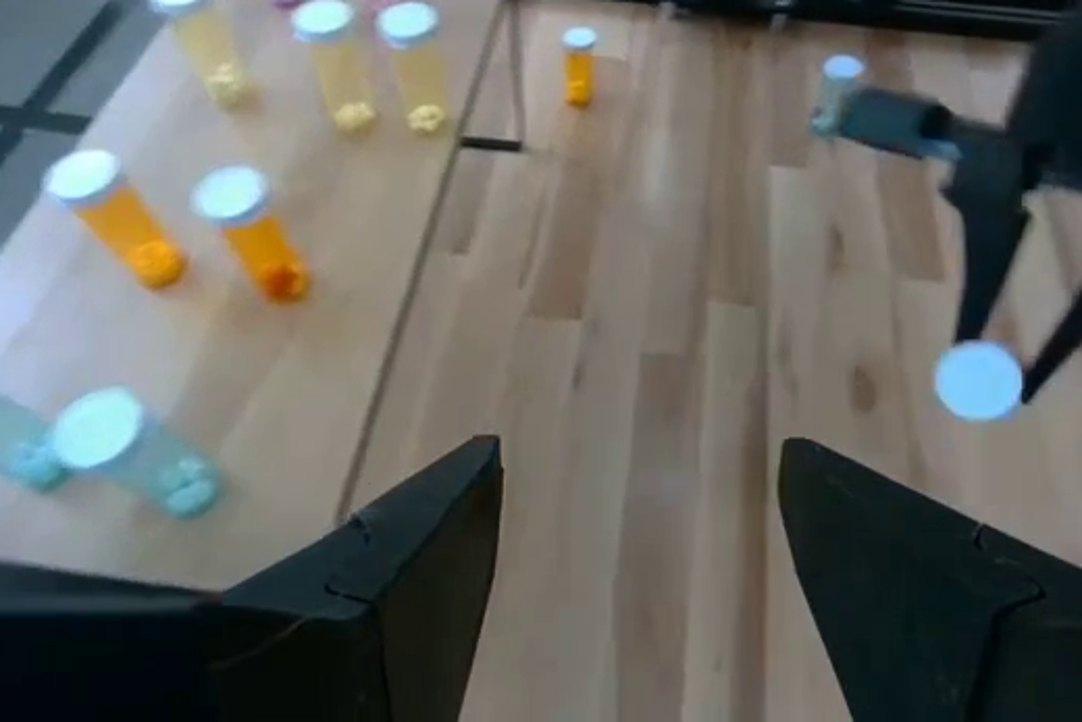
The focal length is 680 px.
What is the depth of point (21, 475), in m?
0.24
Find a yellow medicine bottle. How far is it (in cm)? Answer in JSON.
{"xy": [86, 184], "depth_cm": 25.6}
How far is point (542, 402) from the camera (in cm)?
43.9
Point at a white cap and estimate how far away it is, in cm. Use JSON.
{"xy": [229, 198], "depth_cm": 25.4}
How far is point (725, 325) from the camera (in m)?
0.47
